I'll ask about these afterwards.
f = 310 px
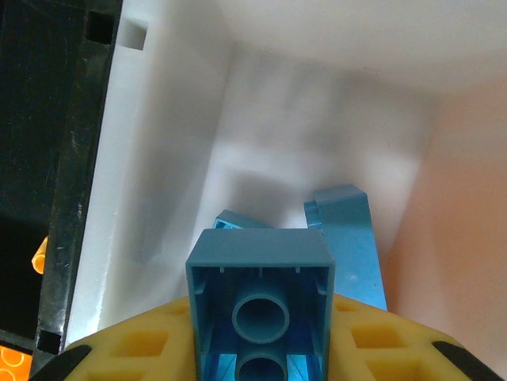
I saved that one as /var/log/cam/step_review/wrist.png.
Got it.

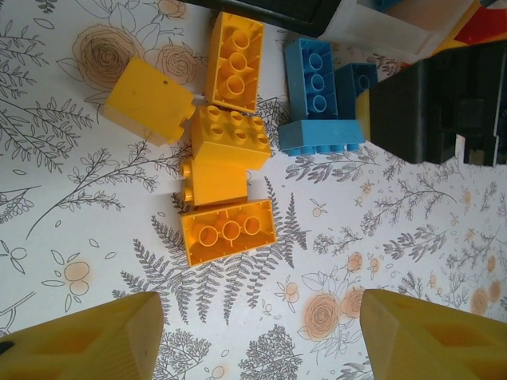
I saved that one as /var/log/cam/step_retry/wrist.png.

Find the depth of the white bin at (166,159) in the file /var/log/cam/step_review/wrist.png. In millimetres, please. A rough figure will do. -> It's about 103 millimetres away.
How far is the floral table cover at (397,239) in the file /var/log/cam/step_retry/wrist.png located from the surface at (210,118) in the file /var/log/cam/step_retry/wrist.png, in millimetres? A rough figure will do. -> My estimate is 232 millimetres.
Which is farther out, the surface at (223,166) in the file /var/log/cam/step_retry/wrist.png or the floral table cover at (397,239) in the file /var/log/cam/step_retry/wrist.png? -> The farther one is the floral table cover at (397,239) in the file /var/log/cam/step_retry/wrist.png.
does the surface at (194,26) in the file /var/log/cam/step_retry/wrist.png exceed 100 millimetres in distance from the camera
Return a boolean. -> True
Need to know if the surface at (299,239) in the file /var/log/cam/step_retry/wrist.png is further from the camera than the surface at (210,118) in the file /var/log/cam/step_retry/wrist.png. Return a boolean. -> True
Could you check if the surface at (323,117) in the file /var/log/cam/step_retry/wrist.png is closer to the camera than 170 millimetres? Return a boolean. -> False
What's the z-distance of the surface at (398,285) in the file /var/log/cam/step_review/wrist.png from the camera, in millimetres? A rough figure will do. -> Depth: 143 millimetres.
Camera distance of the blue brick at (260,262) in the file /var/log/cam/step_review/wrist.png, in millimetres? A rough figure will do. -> I'd estimate 66 millimetres.
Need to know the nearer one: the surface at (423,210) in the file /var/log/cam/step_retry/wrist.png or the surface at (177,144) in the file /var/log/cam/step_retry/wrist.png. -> Going with the surface at (177,144) in the file /var/log/cam/step_retry/wrist.png.
